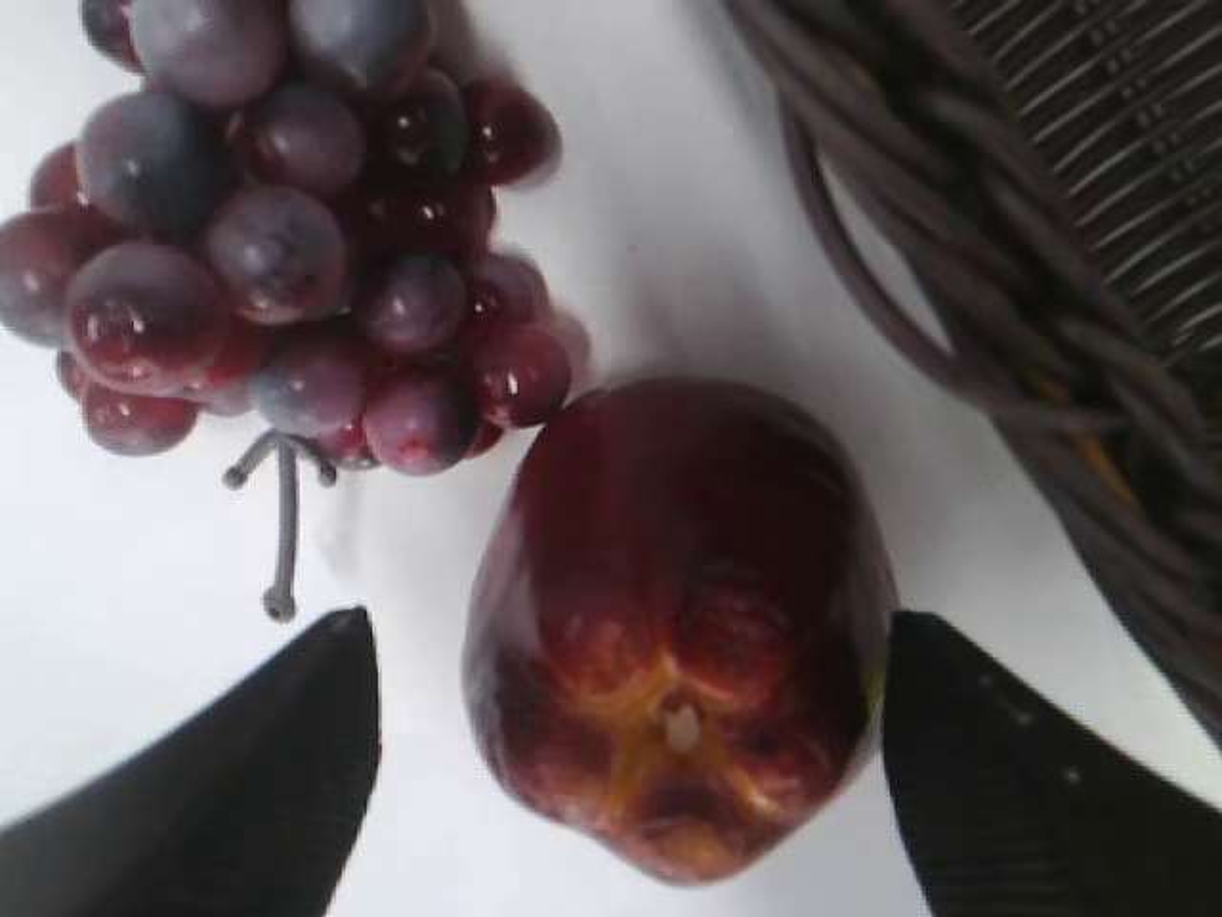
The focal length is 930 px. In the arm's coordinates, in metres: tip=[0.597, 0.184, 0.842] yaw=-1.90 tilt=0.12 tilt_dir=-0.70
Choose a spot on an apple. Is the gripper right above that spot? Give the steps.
Apple: at (678, 619)
Where the gripper would land: (633, 685)
Gap right in the picture ~ 0.005 m
Gap up in the picture ~ 0.013 m
Picture right, in the arm's axes = (cos(yaw), sin(yaw)) = (cos(-1.90), sin(-1.90)) = (-0.323, -0.946)
Picture up, in the arm's axes = (-sin(yaw), cos(yaw)) = (0.946, -0.323)
Move = gap right * picture right + gap up * picture up = 0.005 * (-0.323, -0.946) + 0.013 * (0.946, -0.323) = (0.011, -0.009) m
Target = tip + move = (0.597, 0.184) + (0.011, -0.009) = (0.608, 0.175) m
Length of the move = sqrt(0.011**2 + (-0.009)**2) = 0.014 m
Lined up (within 0.02 m)? 0.014 < 0.02, so yes
